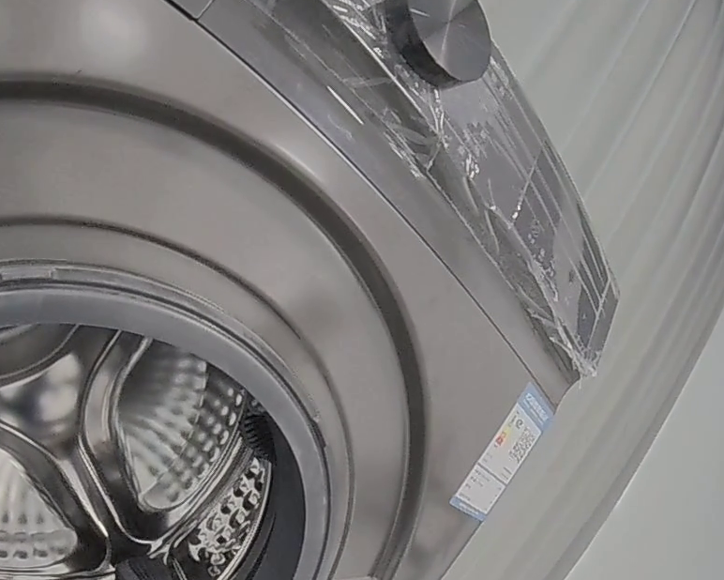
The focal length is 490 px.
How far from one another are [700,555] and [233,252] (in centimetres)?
250.8

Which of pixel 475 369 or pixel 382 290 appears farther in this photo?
pixel 475 369

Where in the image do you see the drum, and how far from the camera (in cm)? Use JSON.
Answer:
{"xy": [24, 511], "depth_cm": 43.3}

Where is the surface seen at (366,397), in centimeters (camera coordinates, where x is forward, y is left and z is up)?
(29.6, -0.3, -6.5)

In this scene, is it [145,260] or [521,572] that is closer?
[145,260]

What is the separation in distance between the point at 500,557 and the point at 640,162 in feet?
4.739

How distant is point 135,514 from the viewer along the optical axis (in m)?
0.506

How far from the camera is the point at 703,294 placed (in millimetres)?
2016

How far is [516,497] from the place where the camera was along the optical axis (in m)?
1.553

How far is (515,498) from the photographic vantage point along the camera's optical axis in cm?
155.2

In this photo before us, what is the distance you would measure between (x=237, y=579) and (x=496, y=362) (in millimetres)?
264

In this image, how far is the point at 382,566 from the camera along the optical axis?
33.8cm

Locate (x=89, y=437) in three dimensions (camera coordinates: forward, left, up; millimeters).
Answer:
(463, 297, -146)

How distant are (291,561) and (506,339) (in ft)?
0.726

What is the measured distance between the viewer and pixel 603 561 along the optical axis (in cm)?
196.9

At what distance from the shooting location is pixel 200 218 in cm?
21.9

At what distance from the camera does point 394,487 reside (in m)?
0.327

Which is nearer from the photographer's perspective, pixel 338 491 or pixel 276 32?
pixel 276 32
